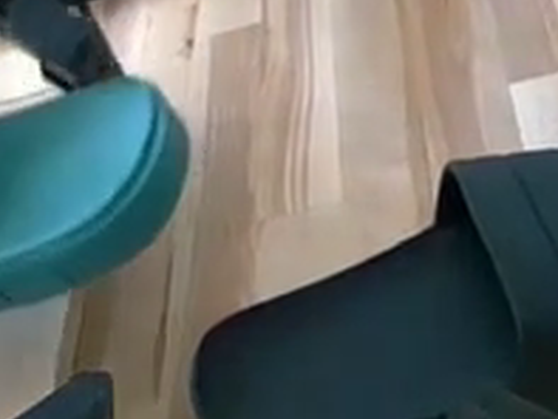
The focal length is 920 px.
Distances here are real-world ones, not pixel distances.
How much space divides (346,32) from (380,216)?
0.154 m

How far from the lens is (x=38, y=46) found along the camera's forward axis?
36.4 cm

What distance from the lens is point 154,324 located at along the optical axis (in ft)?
1.455

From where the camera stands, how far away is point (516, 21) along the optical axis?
1.684 feet

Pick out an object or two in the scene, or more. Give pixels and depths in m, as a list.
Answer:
- black slide [516, 298]: 0.320 m

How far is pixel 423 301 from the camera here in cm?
36.9

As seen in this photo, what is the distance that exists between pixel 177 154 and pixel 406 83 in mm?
216

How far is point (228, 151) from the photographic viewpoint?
1.687 ft

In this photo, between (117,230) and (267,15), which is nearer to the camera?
(117,230)

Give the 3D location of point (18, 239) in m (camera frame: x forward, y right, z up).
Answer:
(0.307, -0.089, -0.010)

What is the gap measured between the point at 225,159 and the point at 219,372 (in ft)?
0.550

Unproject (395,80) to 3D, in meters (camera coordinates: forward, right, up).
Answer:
(0.512, 0.062, 0.069)

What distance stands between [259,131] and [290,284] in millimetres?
116

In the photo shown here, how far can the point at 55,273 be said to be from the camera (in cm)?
30.5

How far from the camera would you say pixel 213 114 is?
21.35 inches

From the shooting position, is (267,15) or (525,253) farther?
(267,15)

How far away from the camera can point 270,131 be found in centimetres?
51.4

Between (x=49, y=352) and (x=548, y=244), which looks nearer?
(x=548, y=244)
